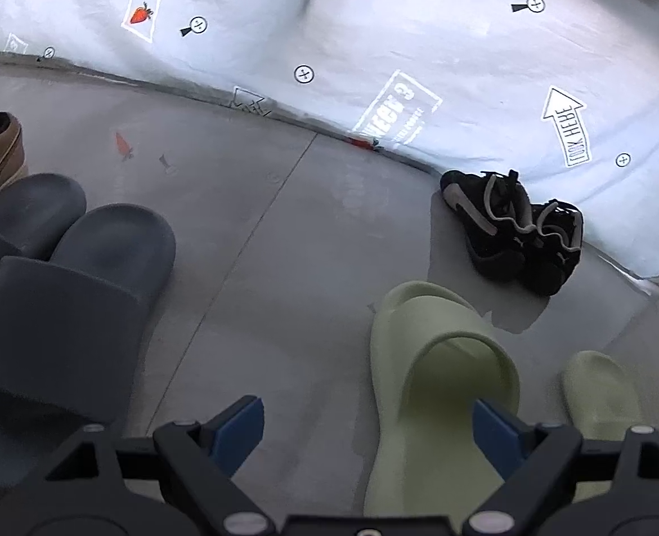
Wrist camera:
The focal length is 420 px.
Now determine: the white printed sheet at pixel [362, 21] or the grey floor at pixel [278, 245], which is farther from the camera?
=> I'd go with the white printed sheet.
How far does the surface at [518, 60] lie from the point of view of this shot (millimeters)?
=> I'd say 522 millimeters.
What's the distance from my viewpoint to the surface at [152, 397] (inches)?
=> The depth is 9.7 inches.
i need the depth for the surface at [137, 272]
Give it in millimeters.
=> About 286 millimeters.
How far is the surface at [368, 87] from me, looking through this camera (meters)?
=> Estimated at 0.588 meters.
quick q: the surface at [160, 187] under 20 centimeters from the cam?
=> no
